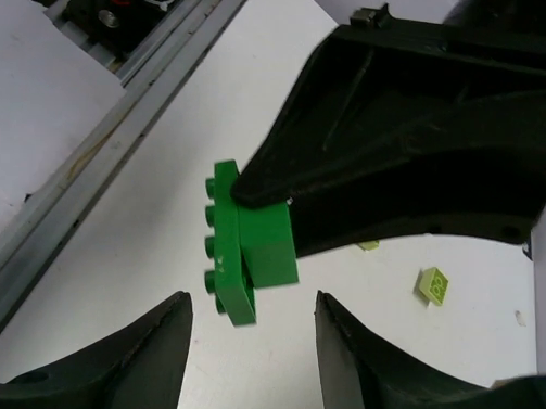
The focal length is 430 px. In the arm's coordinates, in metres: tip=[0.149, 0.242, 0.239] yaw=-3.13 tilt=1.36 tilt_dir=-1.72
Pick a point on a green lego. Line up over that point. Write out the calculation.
Green lego: pixel (249, 250)
Spot straight below the gripper: (239, 308)
Error right in the picture ~ -0.002 m
Error up in the picture ~ 0.020 m
Picture right, in the arm's axes = (cos(yaw), sin(yaw)) = (cos(-3.13), sin(-3.13)) = (-1.000, -0.012)
Picture up, in the arm's axes = (-sin(yaw), cos(yaw)) = (0.012, -1.000)
Move = error right * picture right + error up * picture up = -0.002 * (-1.000, -0.012) + 0.020 * (0.012, -1.000) = (0.002, -0.020) m
Goal = tip + move = (0.149, 0.242) + (0.002, -0.020) = (0.151, 0.222) m
Distance to move = sqrt(0.002**2 + (-0.020)**2) = 0.02010 m
Lined up before moving (within 0.02 m)? 0.02010 >= 0.02, so no
